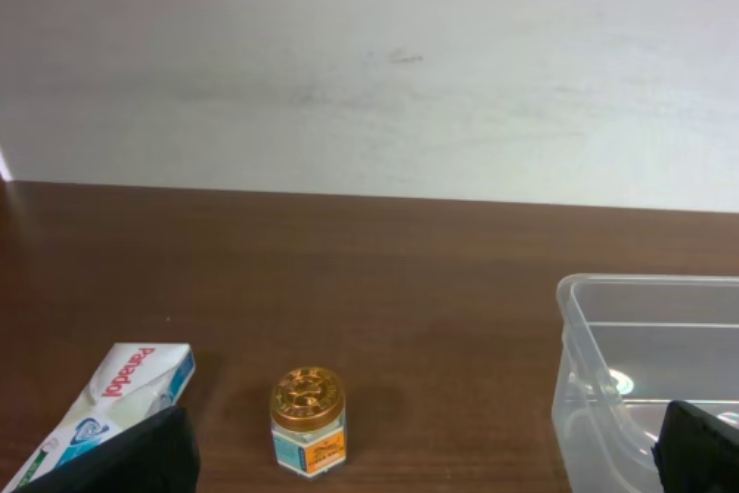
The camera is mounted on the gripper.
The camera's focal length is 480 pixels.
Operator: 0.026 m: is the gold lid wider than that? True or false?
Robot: True
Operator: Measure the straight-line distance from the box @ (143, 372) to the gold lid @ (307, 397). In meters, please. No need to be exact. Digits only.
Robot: 0.12
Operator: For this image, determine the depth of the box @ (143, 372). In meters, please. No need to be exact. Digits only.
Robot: 0.29
